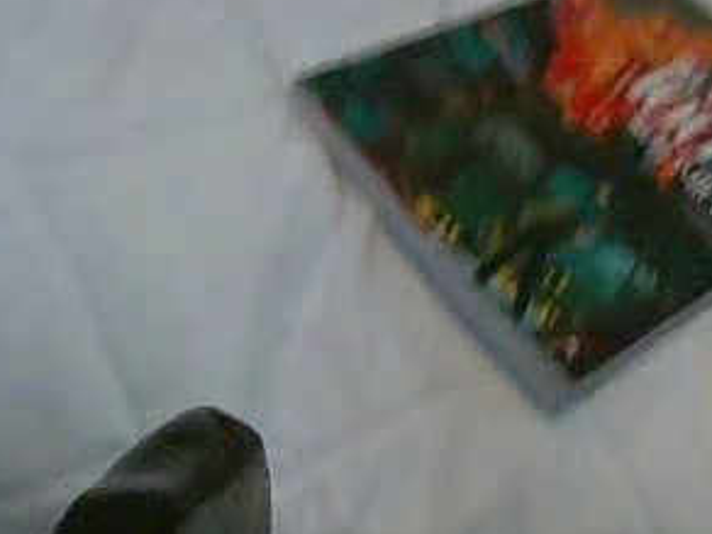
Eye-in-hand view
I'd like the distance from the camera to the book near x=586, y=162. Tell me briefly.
I'd say 35.8 cm.

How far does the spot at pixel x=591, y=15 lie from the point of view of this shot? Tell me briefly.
It's roughly 41.3 cm from the lens.

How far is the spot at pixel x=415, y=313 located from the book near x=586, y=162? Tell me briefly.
That's roughly 9.1 cm.

